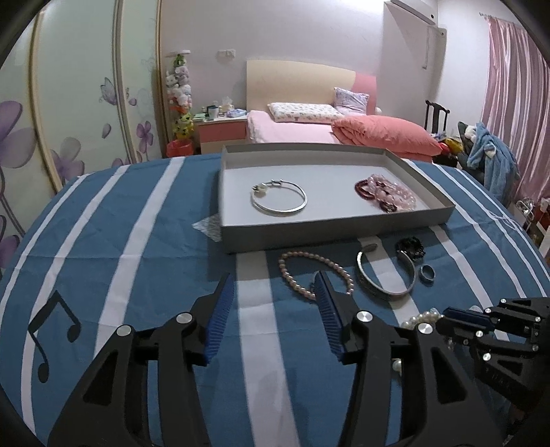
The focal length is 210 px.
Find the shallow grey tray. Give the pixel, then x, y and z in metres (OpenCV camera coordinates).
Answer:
(309, 237), at (0.034, 0.014, 0.199)

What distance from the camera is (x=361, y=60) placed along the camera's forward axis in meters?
1.698

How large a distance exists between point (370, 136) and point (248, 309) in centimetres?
120.4

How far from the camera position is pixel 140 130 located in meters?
1.305

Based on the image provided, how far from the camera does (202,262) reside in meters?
0.186

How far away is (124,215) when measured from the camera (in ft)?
0.761

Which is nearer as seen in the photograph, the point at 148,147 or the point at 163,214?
the point at 163,214

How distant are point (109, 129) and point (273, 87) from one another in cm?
152.4

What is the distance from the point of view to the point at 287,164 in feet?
1.129

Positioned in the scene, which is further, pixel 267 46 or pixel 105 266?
pixel 267 46

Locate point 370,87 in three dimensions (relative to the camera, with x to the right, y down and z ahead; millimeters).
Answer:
(1085, -1527, 1854)

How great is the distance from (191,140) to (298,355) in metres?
2.045

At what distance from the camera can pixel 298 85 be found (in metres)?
1.795

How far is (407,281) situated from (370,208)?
11.7 centimetres

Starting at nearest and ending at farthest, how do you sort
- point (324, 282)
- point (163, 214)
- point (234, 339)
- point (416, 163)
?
point (324, 282)
point (234, 339)
point (163, 214)
point (416, 163)

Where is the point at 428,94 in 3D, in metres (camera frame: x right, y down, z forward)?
(2.182, -1.821, 1.981)

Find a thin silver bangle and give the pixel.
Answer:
(279, 198)

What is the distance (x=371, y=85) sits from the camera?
184.2cm

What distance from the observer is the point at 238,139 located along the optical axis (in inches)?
71.13
